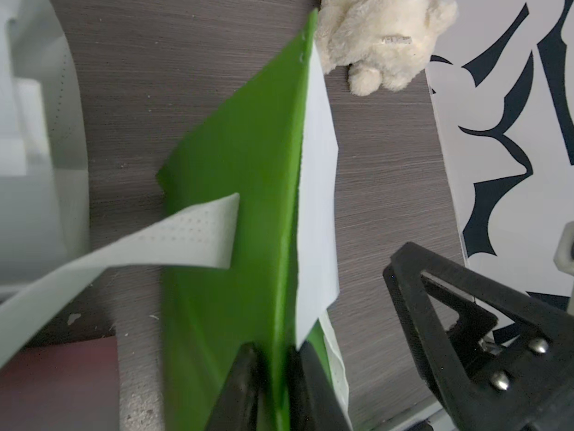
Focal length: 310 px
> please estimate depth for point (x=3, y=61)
5.7 cm
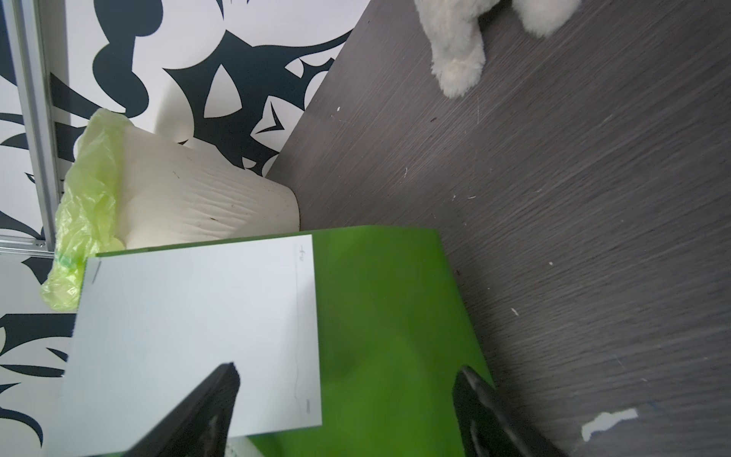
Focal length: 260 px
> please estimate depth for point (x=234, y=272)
16.1 cm
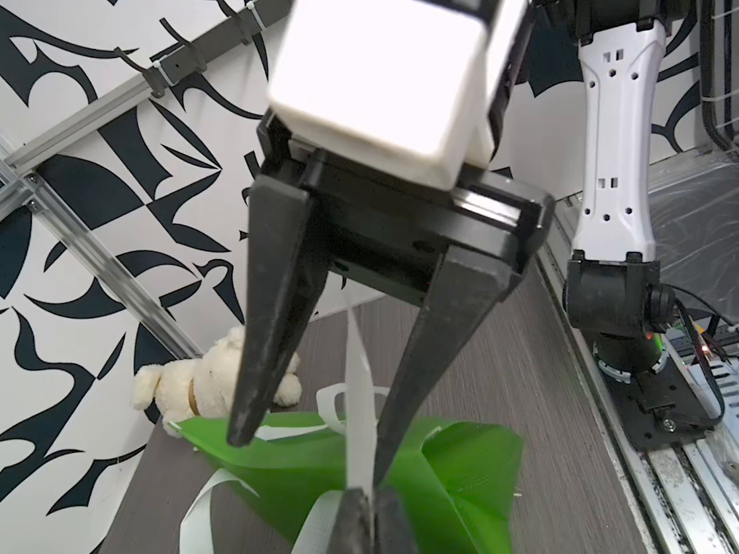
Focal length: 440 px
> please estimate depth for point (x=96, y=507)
71.4 cm
